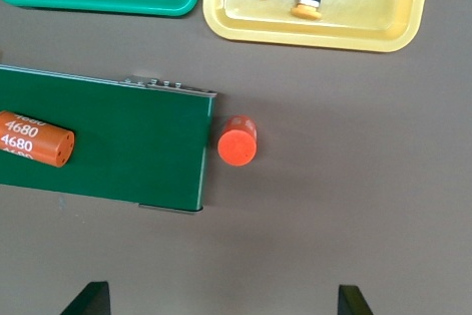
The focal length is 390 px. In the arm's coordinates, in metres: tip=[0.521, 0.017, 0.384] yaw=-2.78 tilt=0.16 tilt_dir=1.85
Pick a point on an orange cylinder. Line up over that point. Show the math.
Orange cylinder: pixel (31, 138)
Going straight down, the gripper lands at: (245, 128)
Error right in the image ≈ -0.247 m
Error up in the image ≈ -0.003 m
Image right, in the arm's axes = (cos(yaw), sin(yaw)) = (cos(-2.78), sin(-2.78)) = (-0.935, -0.354)
Image up, in the arm's axes = (-sin(yaw), cos(yaw)) = (0.354, -0.935)
Move = error right × image right + error up × image up = -0.247 × (-0.935, -0.354) + (-0.003) × (0.354, -0.935) = (0.230, 0.090) m
New position = tip + move = (0.521, 0.017) + (0.230, 0.090) = (0.751, 0.107) m
Distance to move = √(0.230² + 0.090²) = 0.247 m
Already lined up (within 0.02 m)? 0.247 ≥ 0.02, so no
